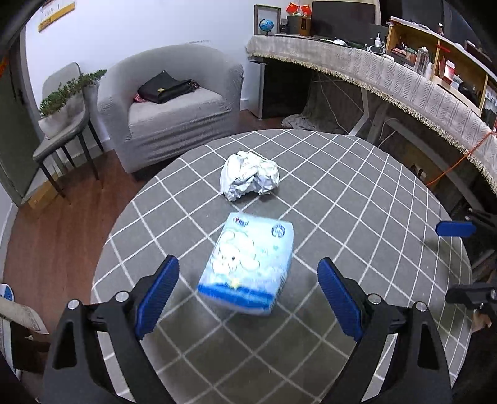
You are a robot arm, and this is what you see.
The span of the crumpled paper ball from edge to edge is 5.9 centimeters.
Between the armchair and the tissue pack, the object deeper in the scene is the armchair.
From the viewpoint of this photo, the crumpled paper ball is 16.9 centimeters away.
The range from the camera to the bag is 81.8 centimeters.
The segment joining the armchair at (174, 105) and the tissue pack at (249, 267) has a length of 91.0 centimeters.
